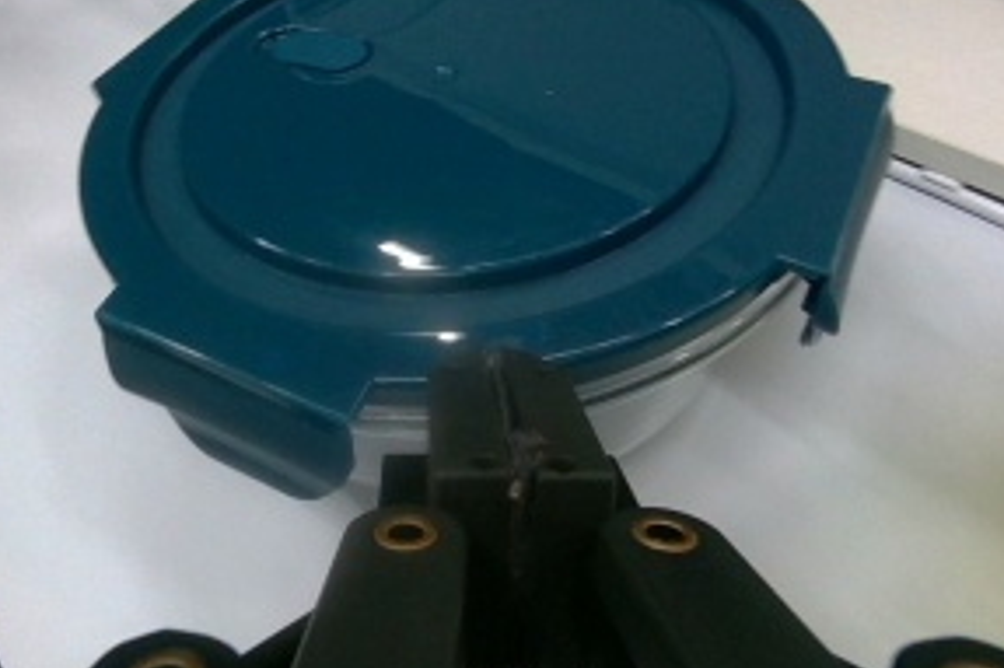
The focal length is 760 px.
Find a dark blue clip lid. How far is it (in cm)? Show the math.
Location: (522, 155)
Endpoints: (118, 285), (836, 59)
Span in the image = sqrt((836 - 118)^2 + (285 - 59)^2) = 753 px
True span: about 12.9 cm
Depth = focal length * true span / span in the image = 760 * 12.9 / 753 = 13.0 cm
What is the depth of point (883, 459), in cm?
16.4
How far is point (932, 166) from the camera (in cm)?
20.3
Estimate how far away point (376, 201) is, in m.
0.12
